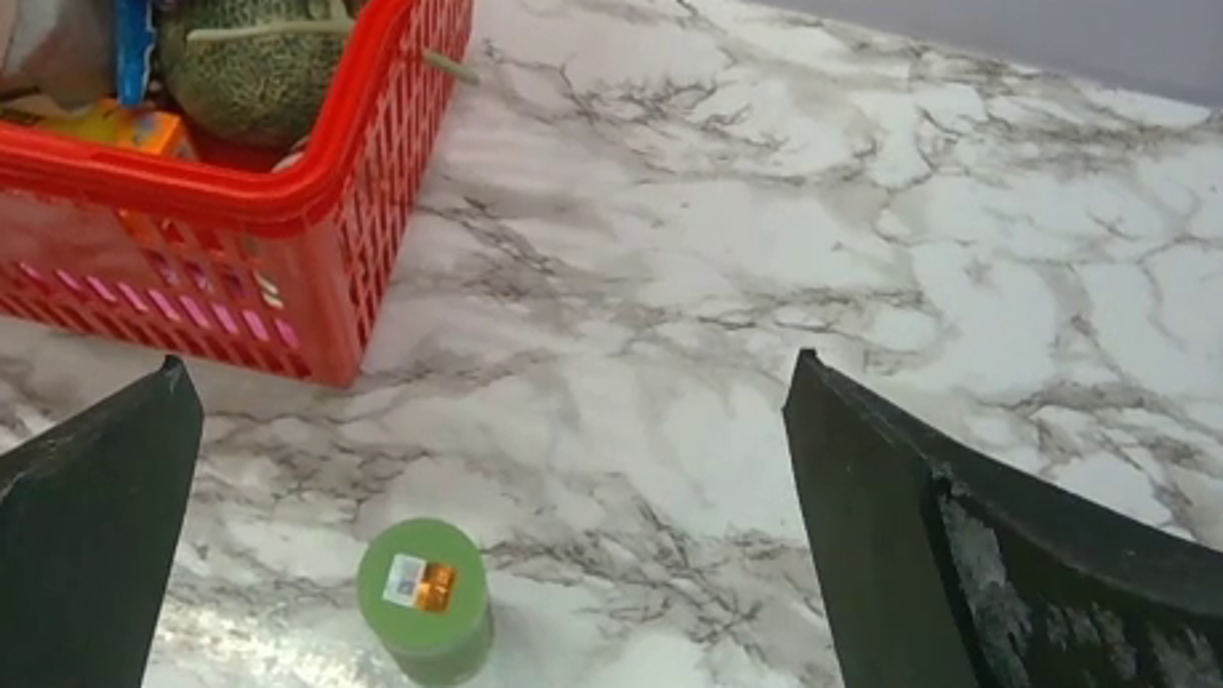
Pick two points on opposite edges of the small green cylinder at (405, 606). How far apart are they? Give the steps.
True span ~ 4.6 cm
Endpoints: (363, 613), (485, 595)
Span in pixels = sqrt((485 - 363)**2 + (613 - 595)**2) = 123 px
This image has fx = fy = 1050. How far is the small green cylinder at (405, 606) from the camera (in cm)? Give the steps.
Distance from the camera = focal length * true span / span in pixels = 1050 * 4.6 / 123 = 39.3 cm
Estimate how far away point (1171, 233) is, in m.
0.599
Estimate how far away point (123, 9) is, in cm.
53.6
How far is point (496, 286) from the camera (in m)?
0.582
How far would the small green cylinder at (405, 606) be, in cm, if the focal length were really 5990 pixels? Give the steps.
Distance from the camera = focal length * true span / span in pixels = 5990 * 4.6 / 123 = 224.0 cm
